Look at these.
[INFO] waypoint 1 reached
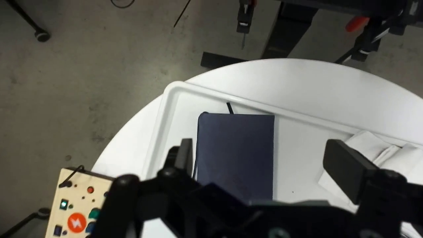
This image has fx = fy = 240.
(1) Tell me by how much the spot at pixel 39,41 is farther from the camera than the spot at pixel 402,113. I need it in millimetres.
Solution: 900 mm
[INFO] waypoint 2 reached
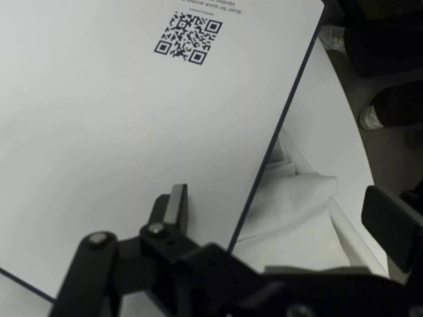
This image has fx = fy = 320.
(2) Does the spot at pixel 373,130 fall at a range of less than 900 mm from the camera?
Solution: no
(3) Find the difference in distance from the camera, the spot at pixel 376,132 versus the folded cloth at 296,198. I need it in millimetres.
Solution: 1209 mm
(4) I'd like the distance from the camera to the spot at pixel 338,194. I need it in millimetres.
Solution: 301 mm
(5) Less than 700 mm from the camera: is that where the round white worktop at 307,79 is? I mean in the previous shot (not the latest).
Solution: yes
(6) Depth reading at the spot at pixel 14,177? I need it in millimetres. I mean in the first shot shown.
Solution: 1382 mm
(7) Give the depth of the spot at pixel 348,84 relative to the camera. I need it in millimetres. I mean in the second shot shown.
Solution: 1388 mm
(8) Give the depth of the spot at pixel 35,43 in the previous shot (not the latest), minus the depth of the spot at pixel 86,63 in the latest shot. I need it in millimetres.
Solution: 1154 mm
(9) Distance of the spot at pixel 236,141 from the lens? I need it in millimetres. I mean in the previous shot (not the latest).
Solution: 469 mm
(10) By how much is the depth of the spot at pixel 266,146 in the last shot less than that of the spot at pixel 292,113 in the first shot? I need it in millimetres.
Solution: 275 mm
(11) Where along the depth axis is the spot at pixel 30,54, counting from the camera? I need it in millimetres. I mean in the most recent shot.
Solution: 210 mm
